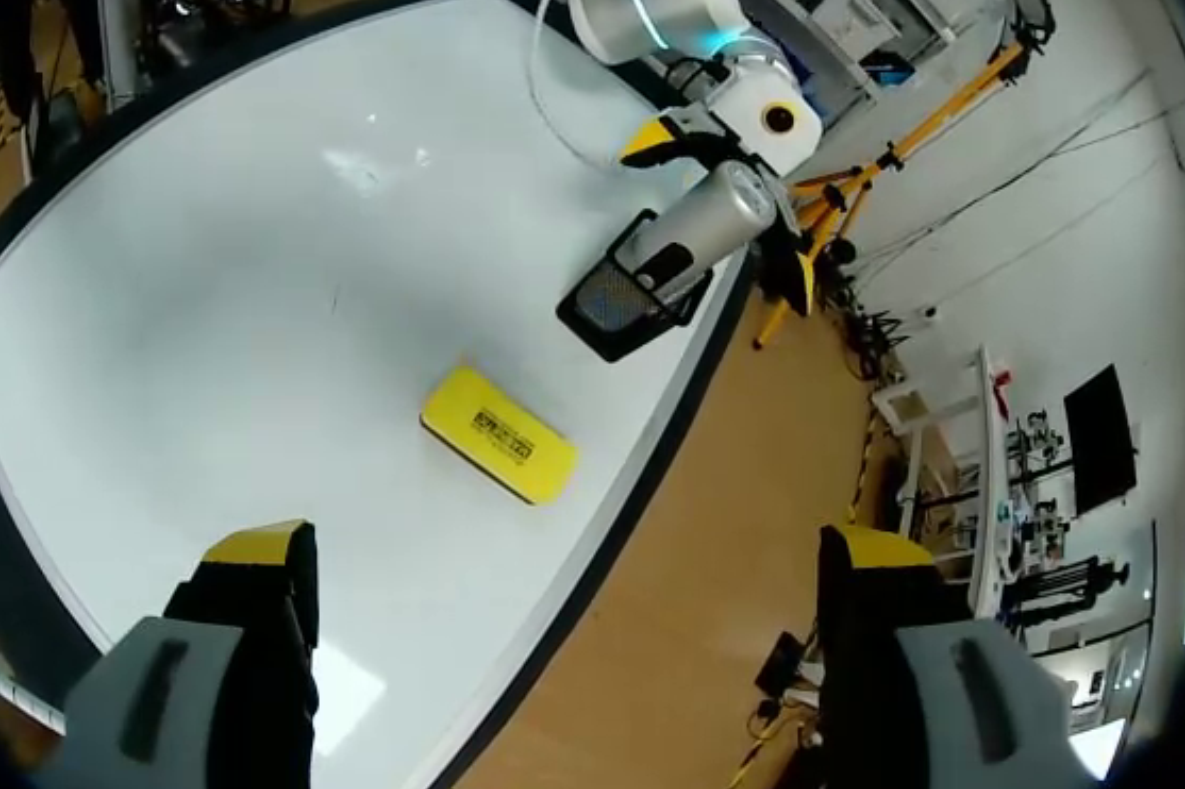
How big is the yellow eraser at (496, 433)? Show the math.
Actual size: about 11.0 cm
Edges: (437, 389), (565, 485)
Apparent size = sqrt((565 - 437)^2 + (485 - 389)^2) = 160 px
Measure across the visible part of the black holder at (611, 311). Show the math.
Actual size: about 7.2 cm
Edges: (601, 261), (673, 327)
Apparent size = sqrt((673 - 601)^2 + (327 - 261)^2) = 98 px
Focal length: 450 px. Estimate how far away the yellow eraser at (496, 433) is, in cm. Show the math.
Depth = focal length * actual size / apparent size = 450 * 11.0 / 160 = 30.9 cm
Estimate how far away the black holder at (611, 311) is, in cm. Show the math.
Depth = focal length * actual size / apparent size = 450 * 7.2 / 98 = 33.1 cm
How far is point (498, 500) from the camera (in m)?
0.305
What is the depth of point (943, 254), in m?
1.779
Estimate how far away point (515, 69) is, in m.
0.507
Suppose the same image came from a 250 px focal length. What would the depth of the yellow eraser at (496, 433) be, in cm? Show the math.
Depth = focal length * actual size / apparent size = 250 * 11.0 / 160 = 17.2 cm
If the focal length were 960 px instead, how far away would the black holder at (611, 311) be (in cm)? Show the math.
Depth = focal length * actual size / apparent size = 960 * 7.2 / 98 = 70.5 cm
